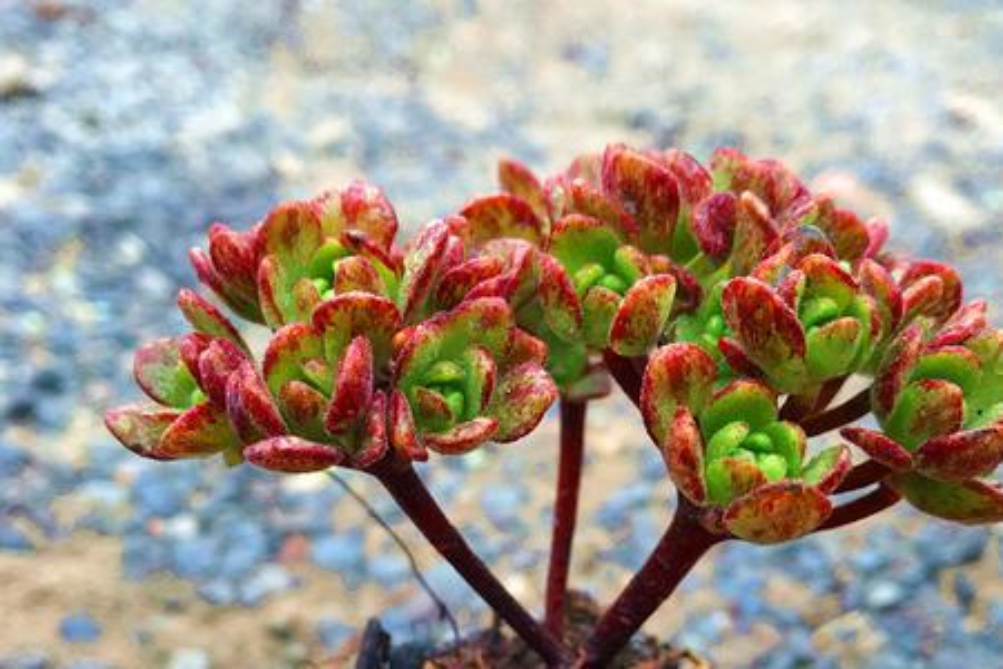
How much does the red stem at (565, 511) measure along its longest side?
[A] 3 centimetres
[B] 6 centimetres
[A] 3 centimetres
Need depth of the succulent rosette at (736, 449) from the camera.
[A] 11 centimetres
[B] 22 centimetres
[B] 22 centimetres
